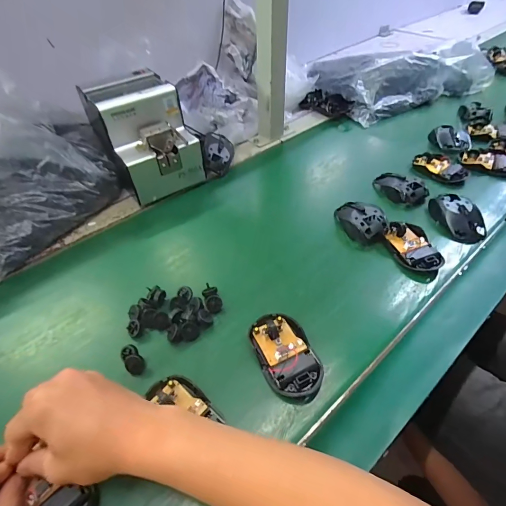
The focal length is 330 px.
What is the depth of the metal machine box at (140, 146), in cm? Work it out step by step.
Edges: (119, 78), (171, 195)
Physical size ≈ 21.4 cm
Apparent size = √((171 − 119)² + (195 − 78)²) = 128 px
Distance = focal length × physical size / apparent size = 330 × 21.4 / 128 = 55.2 cm
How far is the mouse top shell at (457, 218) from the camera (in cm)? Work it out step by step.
Edges: (437, 196), (482, 240)
Physical size ≈ 9.3 cm
Apparent size = √((482 − 437)² + (240 − 196)²) = 63 px
Distance = focal length × physical size / apparent size = 330 × 9.3 / 63 = 48.7 cm
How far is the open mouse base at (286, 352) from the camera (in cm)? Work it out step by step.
Edges: (262, 316), (309, 401)
Physical size ≈ 10.5 cm
Apparent size = √((309 − 262)² + (401 − 316)²) = 97 px
Distance = focal length × physical size / apparent size = 330 × 10.5 / 97 = 35.7 cm
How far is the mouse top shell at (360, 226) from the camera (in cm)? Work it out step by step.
Edges: (335, 220), (387, 220)
Physical size ≈ 7.8 cm
Apparent size = 387 − 335 = 52 px
Distance = focal length × physical size / apparent size = 330 × 7.8 / 52 = 49.5 cm
